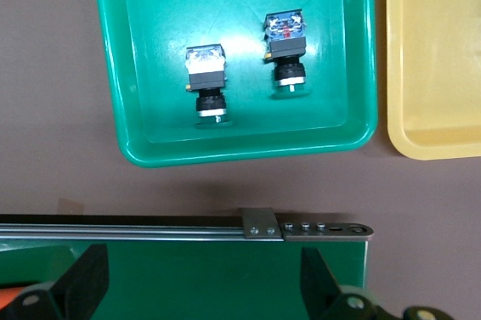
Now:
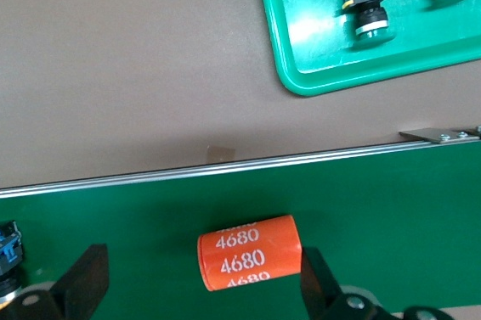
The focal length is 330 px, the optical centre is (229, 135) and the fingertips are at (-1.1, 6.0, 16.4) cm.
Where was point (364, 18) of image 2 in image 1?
[202, 104]
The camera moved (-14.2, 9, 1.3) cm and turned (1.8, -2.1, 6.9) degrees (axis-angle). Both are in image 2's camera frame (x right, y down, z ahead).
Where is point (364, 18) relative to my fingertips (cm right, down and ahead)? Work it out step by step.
In image 1: (202, 104)
Lens distortion: small
Without the rotation = (202, 104) rotated by (-1.8, 2.1, -6.9) degrees = (211, 117)
Parallax in x = 211 - 364 = -153 px
Pixels from centre = 211 - 229 = -18 px
Depth = (focal length * move right - pixels from centre * move ahead) / parallax = (330 * (-14.2) - (-18) * 1.3) / (-153) = (-4686 - (-23.4)) / (-153) = -4662.6 / (-153) = 30.5 cm
Right of the camera ~ 12.7 cm
Down from the camera ~ -11.0 cm
Offset = (right, down, depth) - fingertips = (12.7, -11.0, 30.5) - (-1.1, 6.0, 16.4) = (13.8, -17.0, 14.1) cm
Between the fingers? no
